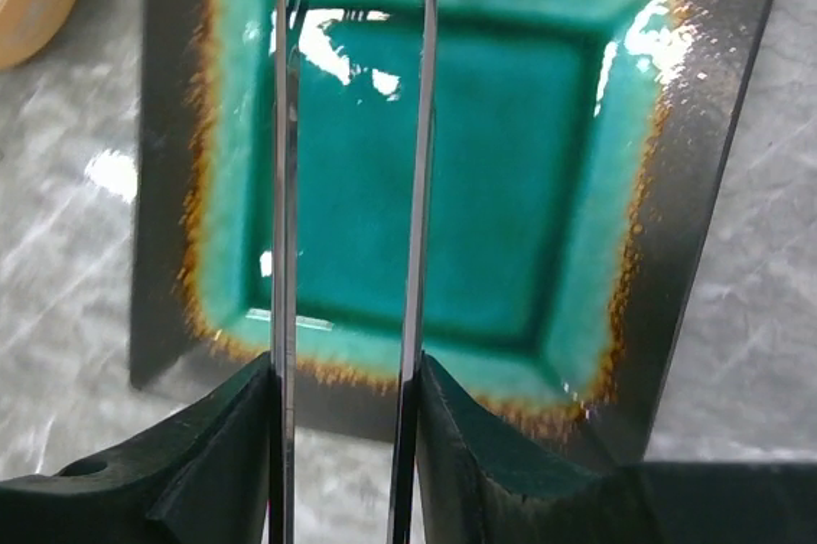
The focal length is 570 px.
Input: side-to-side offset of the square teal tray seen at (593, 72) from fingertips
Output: 0.083m right
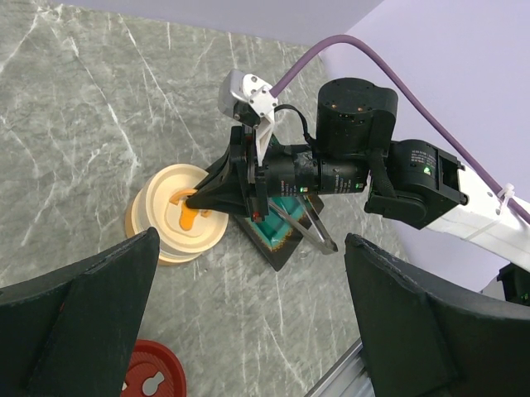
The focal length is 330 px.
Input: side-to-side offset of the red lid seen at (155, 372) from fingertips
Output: 0.109m left
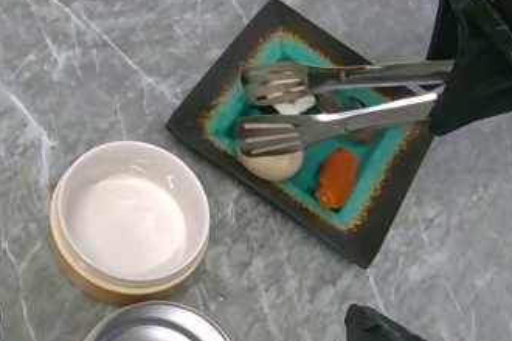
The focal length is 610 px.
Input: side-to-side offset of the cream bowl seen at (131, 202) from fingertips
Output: 0.046m left
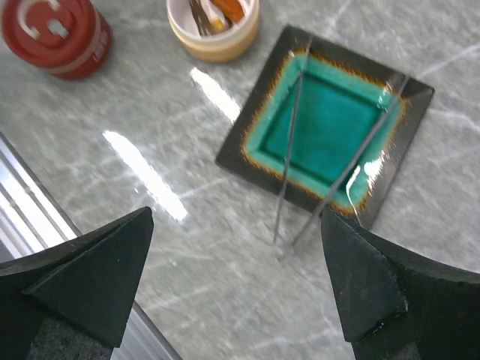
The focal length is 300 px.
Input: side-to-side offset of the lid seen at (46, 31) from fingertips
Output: 0.246m left
